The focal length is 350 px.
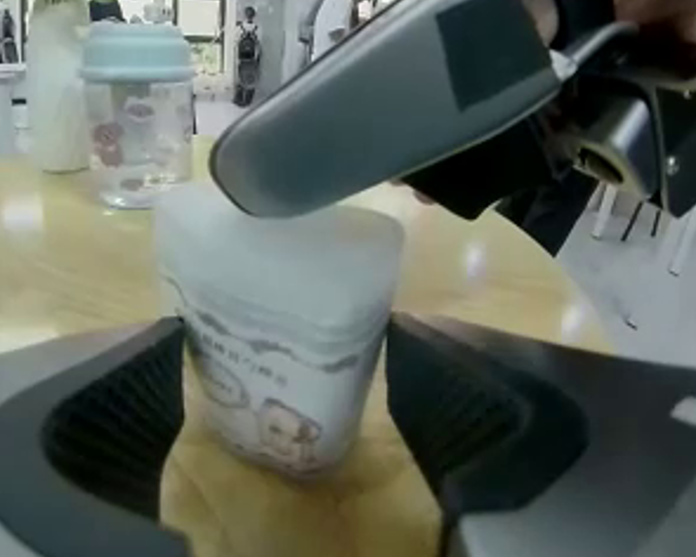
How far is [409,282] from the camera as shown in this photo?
0.764 feet

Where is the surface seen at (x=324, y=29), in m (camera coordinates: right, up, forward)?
(-0.125, 1.786, 2.142)

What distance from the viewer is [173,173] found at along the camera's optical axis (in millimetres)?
270

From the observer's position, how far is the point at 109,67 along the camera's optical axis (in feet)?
0.610

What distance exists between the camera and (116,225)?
229 millimetres

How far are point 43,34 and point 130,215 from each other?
20.5 cm

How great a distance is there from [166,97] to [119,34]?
6.3 cm

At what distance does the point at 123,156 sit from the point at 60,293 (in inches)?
5.14

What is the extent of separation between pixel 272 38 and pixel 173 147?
5310 mm

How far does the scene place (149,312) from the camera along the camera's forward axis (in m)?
0.171

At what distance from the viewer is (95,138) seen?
216 millimetres

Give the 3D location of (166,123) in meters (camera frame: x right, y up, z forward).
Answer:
(-0.147, 0.117, 0.241)

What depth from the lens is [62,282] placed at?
0.558 feet

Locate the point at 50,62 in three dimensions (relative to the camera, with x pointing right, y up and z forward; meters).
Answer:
(-0.278, 0.180, 0.215)

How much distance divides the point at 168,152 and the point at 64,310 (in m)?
0.160

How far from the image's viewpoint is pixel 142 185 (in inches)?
10.19

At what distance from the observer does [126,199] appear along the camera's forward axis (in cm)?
25.5

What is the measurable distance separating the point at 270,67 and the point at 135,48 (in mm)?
5306
